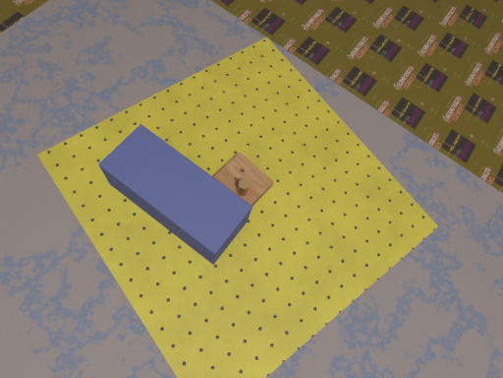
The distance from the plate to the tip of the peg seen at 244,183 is 2.7 centimeters.
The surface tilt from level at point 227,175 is 0 deg.
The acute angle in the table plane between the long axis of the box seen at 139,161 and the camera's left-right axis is 36 deg.
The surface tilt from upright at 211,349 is 90 deg.
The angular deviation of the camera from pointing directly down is 23 deg.
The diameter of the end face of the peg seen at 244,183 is 1.4 centimeters.
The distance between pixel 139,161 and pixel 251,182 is 15.0 centimeters.
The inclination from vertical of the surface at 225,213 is 90 deg.
